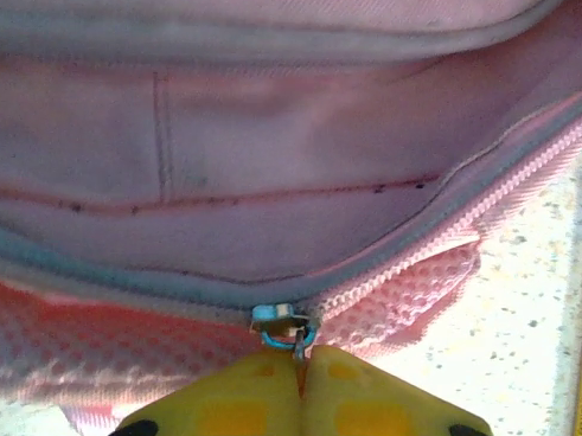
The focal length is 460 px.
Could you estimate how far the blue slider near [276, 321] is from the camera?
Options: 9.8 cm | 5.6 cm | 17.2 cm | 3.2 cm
9.8 cm
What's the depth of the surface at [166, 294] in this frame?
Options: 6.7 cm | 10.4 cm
10.4 cm
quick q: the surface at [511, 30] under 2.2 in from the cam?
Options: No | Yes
No
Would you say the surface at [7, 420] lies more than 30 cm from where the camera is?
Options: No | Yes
No
